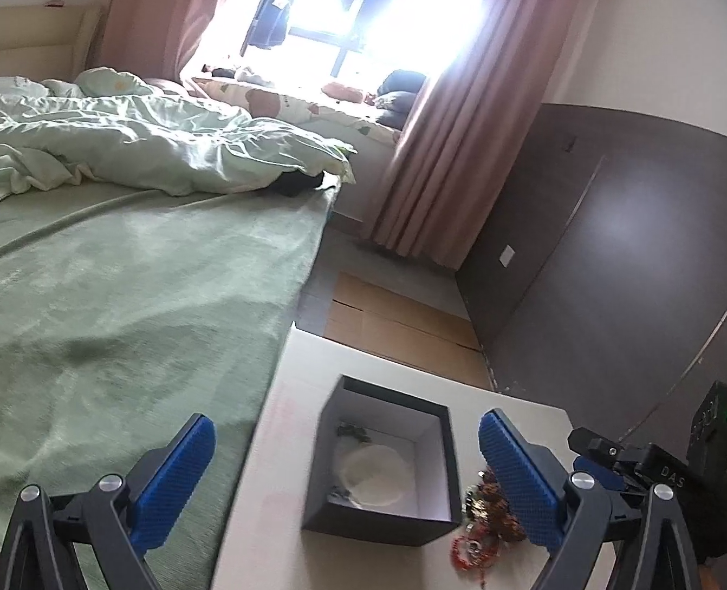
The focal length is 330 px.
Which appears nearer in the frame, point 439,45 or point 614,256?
point 614,256

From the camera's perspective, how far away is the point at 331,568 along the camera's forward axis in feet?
0.580

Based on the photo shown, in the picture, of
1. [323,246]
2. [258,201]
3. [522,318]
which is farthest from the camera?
[323,246]

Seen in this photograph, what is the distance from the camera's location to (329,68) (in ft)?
7.100

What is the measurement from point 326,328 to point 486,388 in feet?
2.130

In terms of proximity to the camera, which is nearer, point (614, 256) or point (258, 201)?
point (258, 201)

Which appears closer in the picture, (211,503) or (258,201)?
(211,503)

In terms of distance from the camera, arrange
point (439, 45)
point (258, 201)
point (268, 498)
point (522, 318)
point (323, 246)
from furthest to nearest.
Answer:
point (439, 45) → point (323, 246) → point (522, 318) → point (258, 201) → point (268, 498)

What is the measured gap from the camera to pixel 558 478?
0.225 feet

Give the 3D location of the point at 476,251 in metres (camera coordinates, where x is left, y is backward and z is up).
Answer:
(-0.624, -1.762, 0.245)

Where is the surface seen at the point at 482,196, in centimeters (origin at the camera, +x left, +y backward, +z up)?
(-63.8, -164.8, 52.9)

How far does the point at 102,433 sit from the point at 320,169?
0.756 meters

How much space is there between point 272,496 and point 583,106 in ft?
5.522

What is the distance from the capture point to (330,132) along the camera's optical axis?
5.256ft

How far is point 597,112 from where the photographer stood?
96.3 centimetres

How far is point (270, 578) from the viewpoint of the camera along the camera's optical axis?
6.08 inches

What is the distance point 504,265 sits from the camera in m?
1.437

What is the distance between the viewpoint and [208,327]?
322 millimetres

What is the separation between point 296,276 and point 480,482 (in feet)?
1.236

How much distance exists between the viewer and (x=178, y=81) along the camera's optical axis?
1290mm

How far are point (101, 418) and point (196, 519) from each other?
114 millimetres

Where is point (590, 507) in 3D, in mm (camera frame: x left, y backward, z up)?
(-54, -52, -48)

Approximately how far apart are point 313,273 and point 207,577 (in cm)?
129.1
